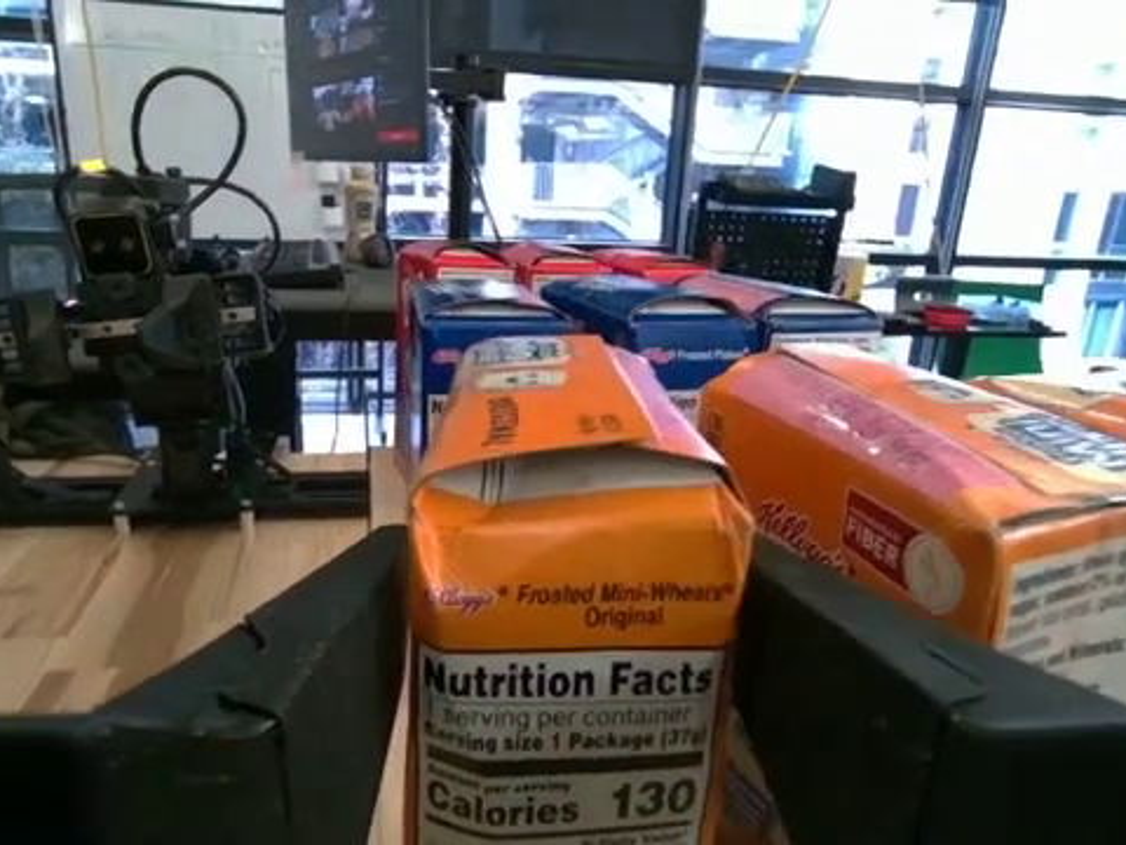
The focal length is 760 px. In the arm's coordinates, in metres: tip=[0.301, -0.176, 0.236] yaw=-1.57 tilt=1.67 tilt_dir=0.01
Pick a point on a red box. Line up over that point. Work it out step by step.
Red box: pixel (540, 261)
Going straight down, the gripper lands at: (566, 553)
Gap right in the picture ≈ 0.008 m, ignoring height (the point only appears left of the landing spot because of the viewpoint)
Gap up in the picture ≈ 0.257 m
Picture right, in the arm's axes = (cos(yaw), sin(yaw)) = (cos(-1.57), sin(-1.57)) = (0.001, -1.000)
Picture up, in the arm's axes = (-sin(yaw), cos(yaw)) = (1.000, 0.001)
Move = gap right × picture right + gap up × picture up = 0.008 × (0.001, -1.000) + 0.257 × (1.000, 0.001) = (0.257, -0.008) m
New position = tip + move = (0.301, -0.176) + (0.257, -0.008) = (0.558, -0.184) m
Distance to move = √(0.257² + (-0.008)²) = 0.257 m
Lined up already (within 0.02 m)? 0.257 ≥ 0.02, so no
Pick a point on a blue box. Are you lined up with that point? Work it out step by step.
Blue box: pixel (686, 329)
Going straight down, the gripper lands at: (566, 553)
Gap right in the picture ≈ 0.043 m
Gap up in the picture ≈ 0.117 m
Picture right, in the arm's axes = (cos(yaw), sin(yaw)) = (cos(-1.57), sin(-1.57)) = (0.001, -1.000)
Picture up, in the arm's axes = (-sin(yaw), cos(yaw)) = (1.000, 0.001)
Move = gap right × picture right + gap up × picture up = 0.043 × (0.001, -1.000) + 0.117 × (1.000, 0.001) = (0.117, -0.043) m
New position = tip + move = (0.301, -0.176) + (0.117, -0.043) = (0.418, -0.219) m
Distance to move = √(0.117² + (-0.043)²) = 0.125 m
Lined up (within 0.02 m)? 0.125 ≥ 0.02, so no
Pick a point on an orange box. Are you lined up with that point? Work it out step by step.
Orange box: pixel (571, 623)
Going straight down, the gripper lands at: (566, 553)
Gap right in the picture ≈ -0.002 m
Gap up in the picture ≈ -0.024 m
Picture right, in the arm's axes = (cos(yaw), sin(yaw)) = (cos(-1.57), sin(-1.57)) = (0.001, -1.000)
Picture up, in the arm's axes = (-sin(yaw), cos(yaw)) = (1.000, 0.001)
Move = gap right × picture right + gap up × picture up = -0.002 × (0.001, -1.000) + (-0.024) × (1.000, 0.001) = (-0.024, 0.002) m
New position = tip + move = (0.301, -0.176) + (-0.024, 0.002) = (0.277, -0.174) m
Distance to move = √((-0.024)² + 0.002²) = 0.024 m
Lined up (within 0.02 m)? 0.024 ≥ 0.02, so no
